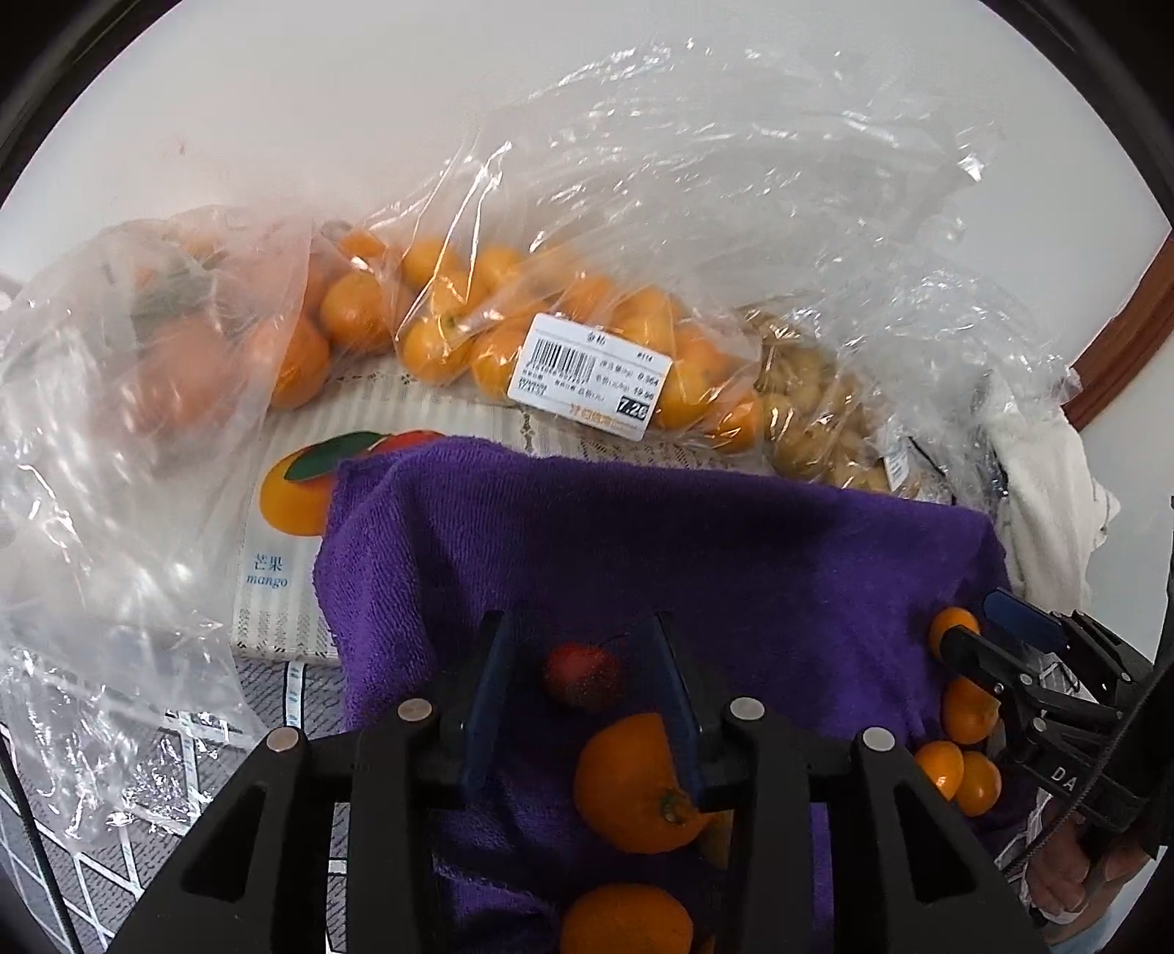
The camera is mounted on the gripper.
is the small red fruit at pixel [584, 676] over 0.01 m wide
yes
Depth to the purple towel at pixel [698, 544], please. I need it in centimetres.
15.3 cm
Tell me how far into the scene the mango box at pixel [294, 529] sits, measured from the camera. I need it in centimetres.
13.6 cm
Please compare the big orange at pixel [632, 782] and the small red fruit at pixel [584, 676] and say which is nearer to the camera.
the big orange
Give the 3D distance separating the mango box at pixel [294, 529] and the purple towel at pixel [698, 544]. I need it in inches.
5.6 in
